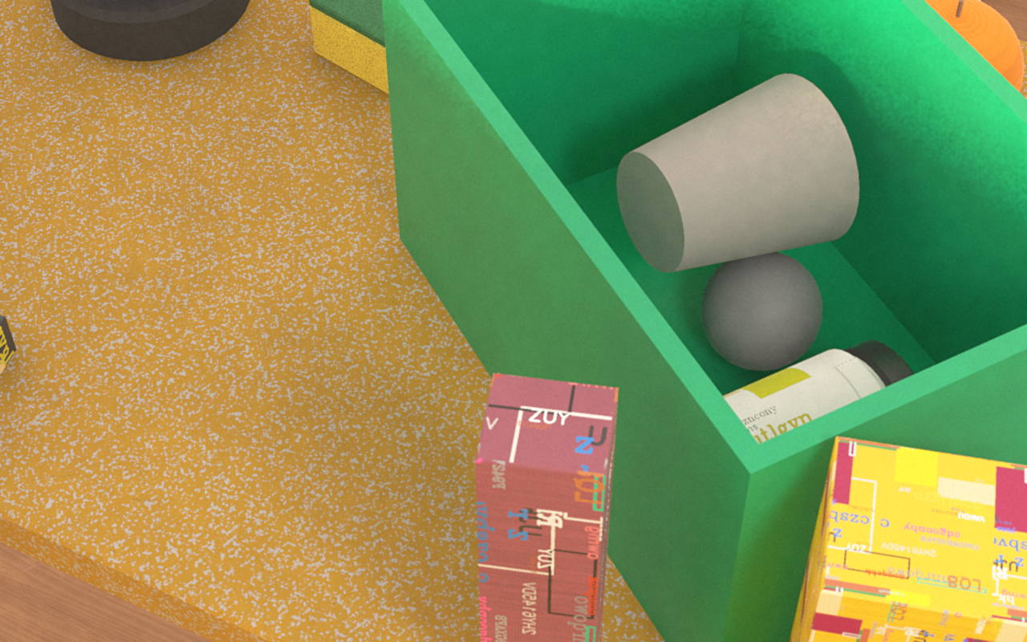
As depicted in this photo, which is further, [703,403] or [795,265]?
[795,265]

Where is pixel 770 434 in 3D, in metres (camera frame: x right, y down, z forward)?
(0.108, 0.048, 0.754)

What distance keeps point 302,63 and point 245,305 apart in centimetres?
17.7

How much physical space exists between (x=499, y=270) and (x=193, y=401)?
16.9 centimetres

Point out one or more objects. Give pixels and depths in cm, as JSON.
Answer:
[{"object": "ball", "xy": [761, 310], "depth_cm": 81.5}]

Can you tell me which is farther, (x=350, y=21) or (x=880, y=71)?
(x=350, y=21)

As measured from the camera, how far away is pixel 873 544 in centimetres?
58.5

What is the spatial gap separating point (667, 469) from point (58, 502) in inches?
11.57

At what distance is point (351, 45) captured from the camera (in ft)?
3.201

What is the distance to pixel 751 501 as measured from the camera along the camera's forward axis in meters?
0.630

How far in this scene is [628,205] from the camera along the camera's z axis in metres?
0.822

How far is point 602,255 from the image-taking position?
679mm

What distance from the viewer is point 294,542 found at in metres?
0.798

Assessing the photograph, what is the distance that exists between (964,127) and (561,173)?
233mm

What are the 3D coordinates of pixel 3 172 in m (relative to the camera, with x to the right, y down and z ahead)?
(-0.268, -0.078, 0.947)

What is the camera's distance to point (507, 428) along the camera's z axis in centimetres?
61.4

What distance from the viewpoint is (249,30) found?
1.019 metres

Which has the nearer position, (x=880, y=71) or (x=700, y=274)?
(x=880, y=71)
